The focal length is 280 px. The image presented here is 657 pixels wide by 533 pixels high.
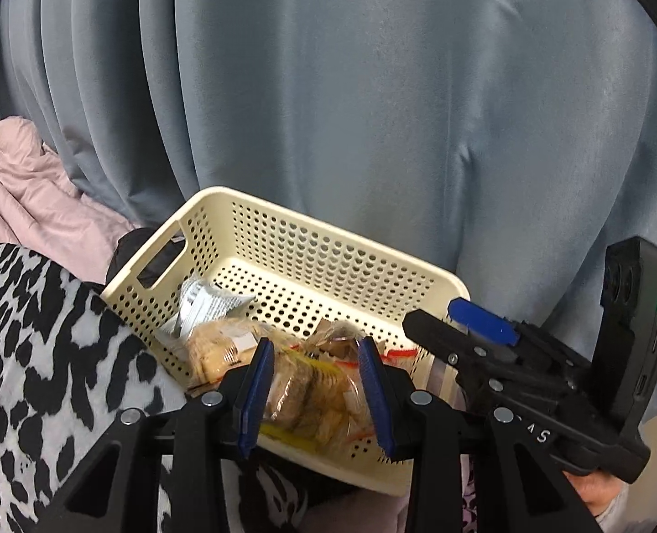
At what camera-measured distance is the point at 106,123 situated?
220 mm

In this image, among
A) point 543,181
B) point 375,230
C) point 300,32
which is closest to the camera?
point 543,181

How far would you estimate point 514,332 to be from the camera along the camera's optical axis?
6.42 inches

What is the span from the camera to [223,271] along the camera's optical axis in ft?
1.095

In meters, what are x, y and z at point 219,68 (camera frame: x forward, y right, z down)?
(0.205, -0.102, -0.192)

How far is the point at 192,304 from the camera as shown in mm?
251

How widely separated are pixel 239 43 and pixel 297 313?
11.74 inches

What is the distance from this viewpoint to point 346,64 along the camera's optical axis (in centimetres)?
18.3

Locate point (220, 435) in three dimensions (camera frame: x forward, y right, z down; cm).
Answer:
(6.0, -2.8, 4.4)

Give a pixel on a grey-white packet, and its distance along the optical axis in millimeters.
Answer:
(209, 305), 253 millimeters

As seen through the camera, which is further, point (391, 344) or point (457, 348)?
point (391, 344)

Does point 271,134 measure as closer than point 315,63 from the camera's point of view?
No

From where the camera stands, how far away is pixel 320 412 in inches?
7.21

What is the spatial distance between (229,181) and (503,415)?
33.4cm

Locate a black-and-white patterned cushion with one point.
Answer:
[31, 360]

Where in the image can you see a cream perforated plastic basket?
[318, 255]

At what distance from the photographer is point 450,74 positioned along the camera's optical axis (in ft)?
0.548

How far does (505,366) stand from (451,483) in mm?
79

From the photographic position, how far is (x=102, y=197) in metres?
0.418

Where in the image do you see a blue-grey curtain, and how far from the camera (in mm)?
(364,110), 206 mm

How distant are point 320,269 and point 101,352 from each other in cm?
22.7
